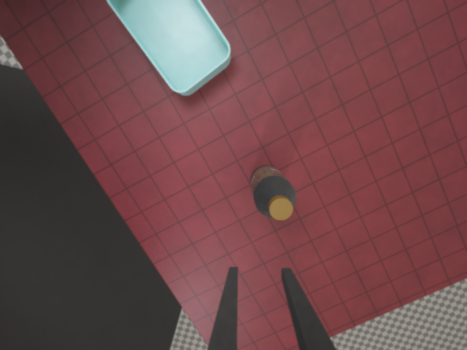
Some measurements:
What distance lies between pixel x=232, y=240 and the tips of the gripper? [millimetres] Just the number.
395
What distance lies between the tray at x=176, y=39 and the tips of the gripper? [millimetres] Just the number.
427
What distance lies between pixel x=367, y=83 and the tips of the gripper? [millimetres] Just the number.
443
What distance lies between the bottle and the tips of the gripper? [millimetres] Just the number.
228
